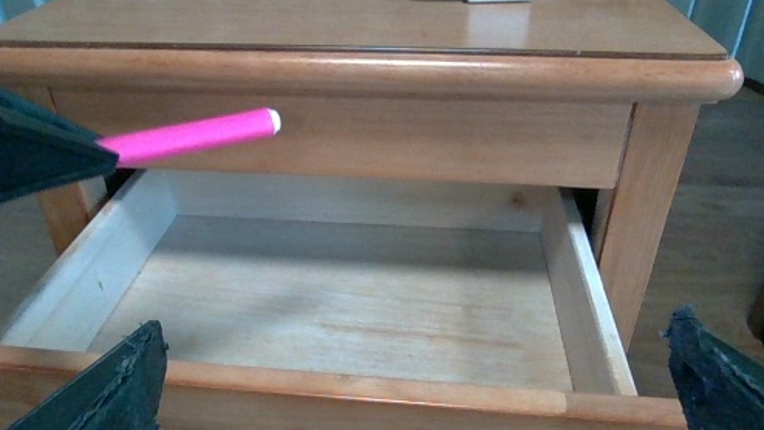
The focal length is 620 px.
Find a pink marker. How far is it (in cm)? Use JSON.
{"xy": [144, 146], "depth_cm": 27.8}
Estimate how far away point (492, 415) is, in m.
0.261
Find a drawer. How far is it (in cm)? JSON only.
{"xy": [395, 350], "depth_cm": 43.2}
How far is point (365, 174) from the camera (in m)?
0.413
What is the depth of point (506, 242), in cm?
53.3
